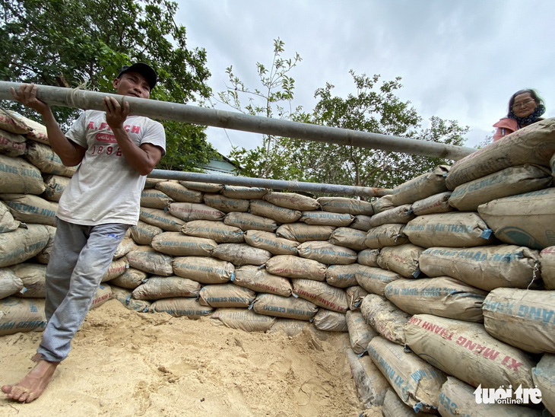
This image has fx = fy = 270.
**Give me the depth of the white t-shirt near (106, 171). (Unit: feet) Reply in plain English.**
The white t-shirt near (106, 171) has a depth from the camera of 5.0 feet.

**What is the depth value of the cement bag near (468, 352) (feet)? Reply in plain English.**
The range from the camera to the cement bag near (468, 352) is 3.7 feet.

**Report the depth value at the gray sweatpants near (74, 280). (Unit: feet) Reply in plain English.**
The distance from the camera to the gray sweatpants near (74, 280) comes out to 4.4 feet.

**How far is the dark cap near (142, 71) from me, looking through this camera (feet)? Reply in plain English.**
The camera depth at the dark cap near (142, 71) is 5.6 feet.

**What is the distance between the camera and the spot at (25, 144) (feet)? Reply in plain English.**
The spot at (25, 144) has a depth from the camera of 5.6 feet.

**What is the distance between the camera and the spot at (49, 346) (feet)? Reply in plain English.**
Judging by eye, the spot at (49, 346) is 4.1 feet from the camera.

